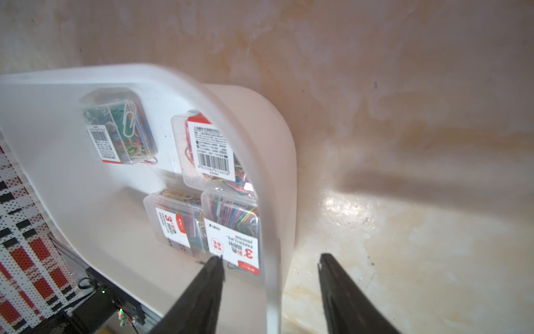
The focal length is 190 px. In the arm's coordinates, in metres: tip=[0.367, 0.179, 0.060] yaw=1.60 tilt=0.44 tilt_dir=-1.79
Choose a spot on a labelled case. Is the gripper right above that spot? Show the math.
Labelled case: pixel (173, 206)
Spot straight below the gripper: (298, 214)
Gap right in the picture ≈ -0.104 m
Gap up in the picture ≈ -0.008 m (measured parallel to the ground, though from here the point appears above the landing spot)
Picture right, in the arm's axes = (cos(yaw), sin(yaw)) = (cos(1.60), sin(1.60)) = (-0.029, 1.000)
Picture up, in the arm's axes = (-sin(yaw), cos(yaw)) = (-1.000, -0.029)
Move = gap right × picture right + gap up × picture up = -0.104 × (-0.029, 1.000) + (-0.008) × (-1.000, -0.029) = (0.011, -0.104) m
New position = tip + move = (0.367, 0.179) + (0.011, -0.104) = (0.378, 0.075) m
Distance to move = √(0.011² + (-0.104)²) = 0.105 m
Lined up (within 0.02 m)? 0.105 ≥ 0.02, so no
